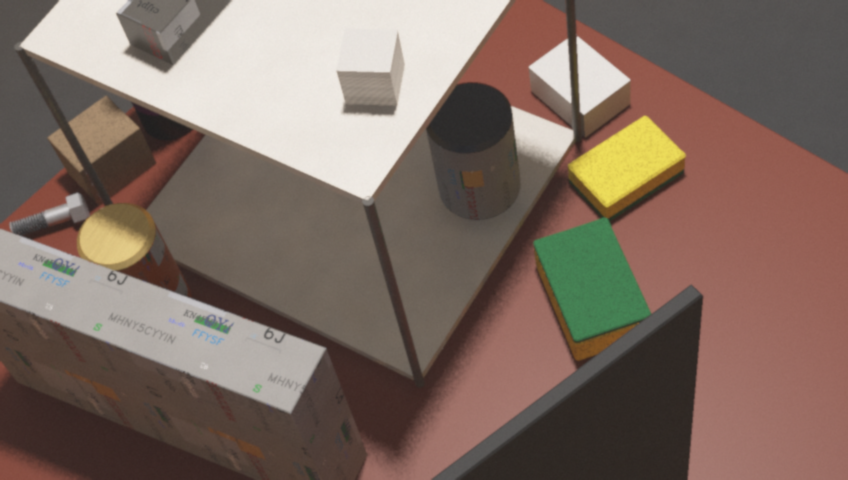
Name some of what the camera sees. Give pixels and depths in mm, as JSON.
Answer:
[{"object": "sponge", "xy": [590, 286], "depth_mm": 1172}, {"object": "box", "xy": [105, 148], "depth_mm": 1289}]

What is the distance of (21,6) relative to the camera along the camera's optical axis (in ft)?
8.424

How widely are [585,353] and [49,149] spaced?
145.3 cm

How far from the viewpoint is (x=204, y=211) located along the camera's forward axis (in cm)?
129.7

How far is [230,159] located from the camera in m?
1.325

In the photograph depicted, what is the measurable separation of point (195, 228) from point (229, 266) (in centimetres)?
5.5

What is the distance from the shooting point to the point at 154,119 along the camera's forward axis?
1.330m

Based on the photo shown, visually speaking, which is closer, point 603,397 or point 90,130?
point 603,397

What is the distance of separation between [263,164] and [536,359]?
32.6 cm

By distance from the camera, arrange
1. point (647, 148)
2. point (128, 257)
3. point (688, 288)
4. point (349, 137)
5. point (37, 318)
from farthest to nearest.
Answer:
point (647, 148) → point (128, 257) → point (37, 318) → point (349, 137) → point (688, 288)

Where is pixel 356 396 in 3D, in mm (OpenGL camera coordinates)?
(-57, -131, -1187)

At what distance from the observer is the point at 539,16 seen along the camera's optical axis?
4.536 ft

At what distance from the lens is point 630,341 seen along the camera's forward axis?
0.626 metres

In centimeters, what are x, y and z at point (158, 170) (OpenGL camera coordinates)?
(-25.1, 6.6, -134.0)

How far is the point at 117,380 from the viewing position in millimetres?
1094

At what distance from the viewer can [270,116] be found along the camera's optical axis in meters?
1.002

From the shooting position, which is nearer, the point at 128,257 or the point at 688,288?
the point at 688,288

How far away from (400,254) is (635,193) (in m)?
0.213
